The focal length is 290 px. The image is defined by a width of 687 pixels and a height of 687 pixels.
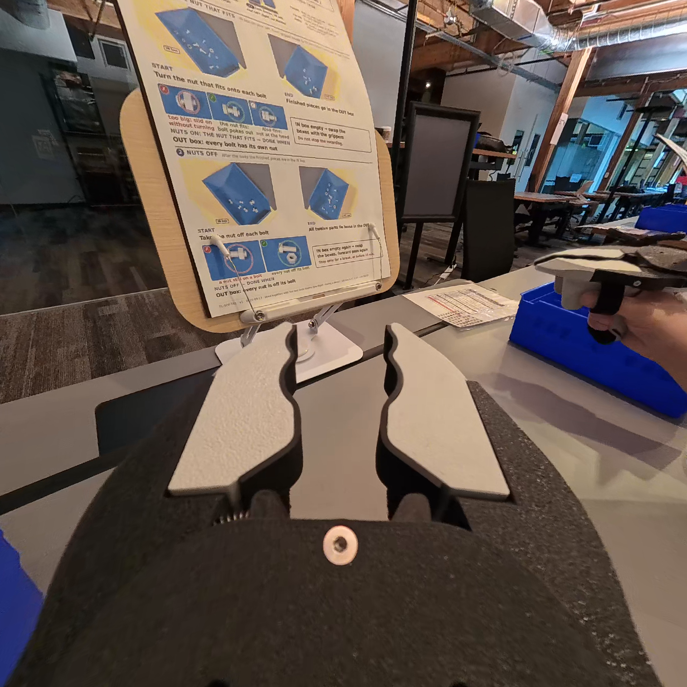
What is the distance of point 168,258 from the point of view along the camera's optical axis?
0.284 metres

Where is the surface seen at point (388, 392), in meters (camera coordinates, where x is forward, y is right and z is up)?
(0.111, 0.017, -0.019)

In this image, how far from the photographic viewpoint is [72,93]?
13.574 ft

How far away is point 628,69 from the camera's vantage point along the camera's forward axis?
14.649 ft

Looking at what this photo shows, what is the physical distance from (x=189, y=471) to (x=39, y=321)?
8.891ft

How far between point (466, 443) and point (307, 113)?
422 mm

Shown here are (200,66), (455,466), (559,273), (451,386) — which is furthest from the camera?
(559,273)

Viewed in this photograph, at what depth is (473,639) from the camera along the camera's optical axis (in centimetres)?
4.0

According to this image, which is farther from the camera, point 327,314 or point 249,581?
point 327,314

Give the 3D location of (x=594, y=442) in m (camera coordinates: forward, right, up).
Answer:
(0.389, 0.338, -0.133)

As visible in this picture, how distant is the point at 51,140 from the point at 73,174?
433mm

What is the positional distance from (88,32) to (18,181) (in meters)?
2.304

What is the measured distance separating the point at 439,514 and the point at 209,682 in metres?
0.049

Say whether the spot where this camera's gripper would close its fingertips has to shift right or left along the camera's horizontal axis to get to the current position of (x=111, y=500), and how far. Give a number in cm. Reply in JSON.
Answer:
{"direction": "left", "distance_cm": 4.6}

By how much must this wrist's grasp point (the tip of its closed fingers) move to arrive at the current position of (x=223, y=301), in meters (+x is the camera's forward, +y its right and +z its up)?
(0.170, -0.131, 0.038)

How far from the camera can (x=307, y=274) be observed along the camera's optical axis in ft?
1.226

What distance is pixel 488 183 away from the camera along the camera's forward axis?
1.230m

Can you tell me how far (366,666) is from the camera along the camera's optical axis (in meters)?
0.038

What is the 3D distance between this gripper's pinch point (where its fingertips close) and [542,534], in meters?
0.107

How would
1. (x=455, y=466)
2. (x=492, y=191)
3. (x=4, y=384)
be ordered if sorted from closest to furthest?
(x=455, y=466), (x=492, y=191), (x=4, y=384)

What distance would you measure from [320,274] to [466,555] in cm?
36.4

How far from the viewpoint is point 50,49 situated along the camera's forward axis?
3892 mm

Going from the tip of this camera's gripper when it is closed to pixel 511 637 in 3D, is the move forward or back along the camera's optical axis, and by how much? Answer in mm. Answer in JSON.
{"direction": "back", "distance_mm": 104}

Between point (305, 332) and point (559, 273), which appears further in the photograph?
point (305, 332)

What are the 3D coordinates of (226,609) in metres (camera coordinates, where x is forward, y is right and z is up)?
(0.042, -0.017, -0.039)

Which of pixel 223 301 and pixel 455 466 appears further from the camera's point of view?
pixel 223 301

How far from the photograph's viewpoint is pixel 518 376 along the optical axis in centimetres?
50.2
